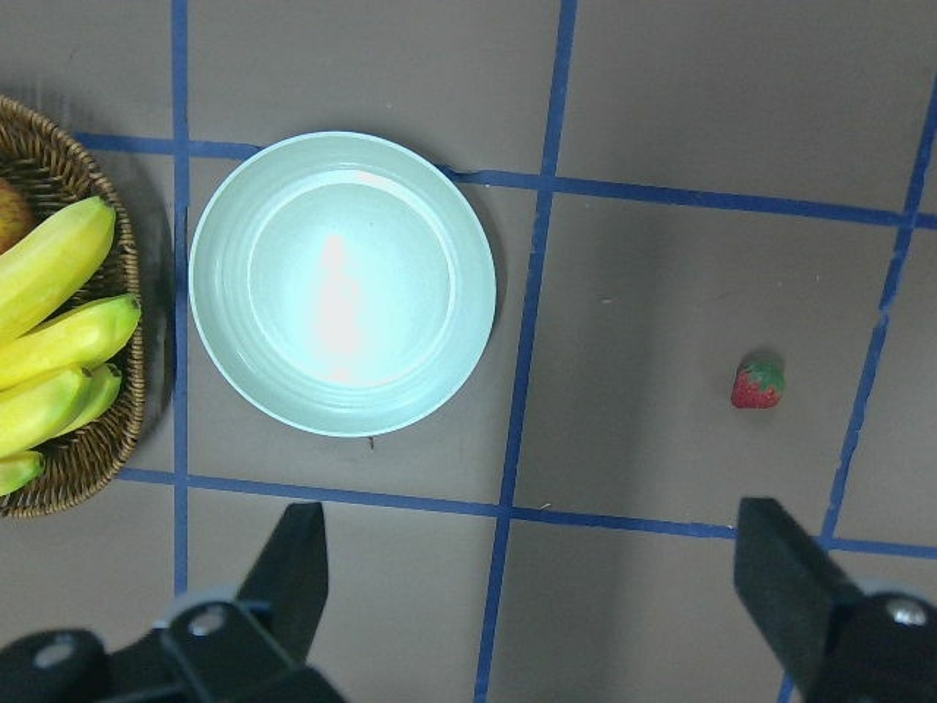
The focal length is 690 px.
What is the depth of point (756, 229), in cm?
44.9
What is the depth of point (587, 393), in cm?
47.8
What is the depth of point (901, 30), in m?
0.419
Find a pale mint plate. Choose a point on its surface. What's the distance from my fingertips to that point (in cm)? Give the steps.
Where the fingertips would meet: pixel (529, 515), depth ≈ 15.9 cm
Pale mint plate: pixel (343, 271), depth ≈ 45.3 cm
Forward = object depth − fingertip depth = 45.3 − 15.9 = 29.4 cm
Right of the fingertips ≈ -10.2 cm
Down from the fingertips ≈ -9.0 cm
Total distance = √(forward² + right² + down²) = √(29.4² + (-10.2)² + (-9.0)²) = 32.4 cm
